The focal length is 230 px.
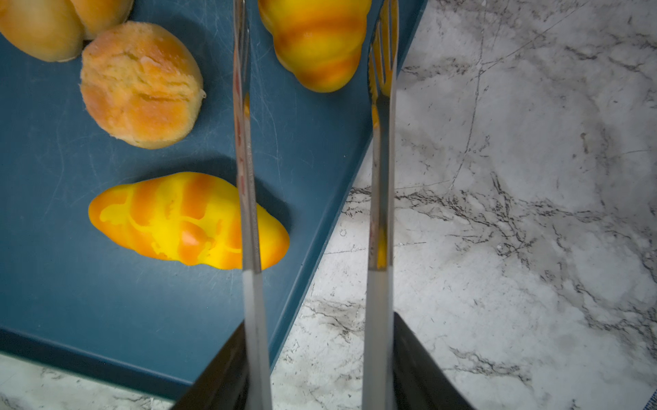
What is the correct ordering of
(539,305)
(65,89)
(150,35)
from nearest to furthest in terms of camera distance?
1. (150,35)
2. (65,89)
3. (539,305)

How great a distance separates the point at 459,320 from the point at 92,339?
32.5 cm

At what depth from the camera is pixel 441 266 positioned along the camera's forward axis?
210mm

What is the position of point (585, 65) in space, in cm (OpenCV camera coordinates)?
(22.2, -10.3, 19.1)

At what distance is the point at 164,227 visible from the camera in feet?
0.459

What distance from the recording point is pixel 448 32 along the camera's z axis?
0.178 metres

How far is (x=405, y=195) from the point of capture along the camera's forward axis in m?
0.197

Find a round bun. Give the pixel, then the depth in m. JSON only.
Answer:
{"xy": [142, 84], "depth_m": 0.128}

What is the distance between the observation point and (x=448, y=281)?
21.3 cm

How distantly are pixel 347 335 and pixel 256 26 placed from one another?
24.8 cm

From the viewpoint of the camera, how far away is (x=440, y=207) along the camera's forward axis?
0.201 m

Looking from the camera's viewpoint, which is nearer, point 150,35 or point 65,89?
point 150,35

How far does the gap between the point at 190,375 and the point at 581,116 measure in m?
0.401

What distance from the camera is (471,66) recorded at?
18.4 centimetres

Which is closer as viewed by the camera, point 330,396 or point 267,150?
point 267,150

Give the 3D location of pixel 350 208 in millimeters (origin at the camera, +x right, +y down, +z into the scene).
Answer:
(26, 7, 195)

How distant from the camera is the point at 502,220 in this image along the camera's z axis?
208 millimetres

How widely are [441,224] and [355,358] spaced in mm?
143
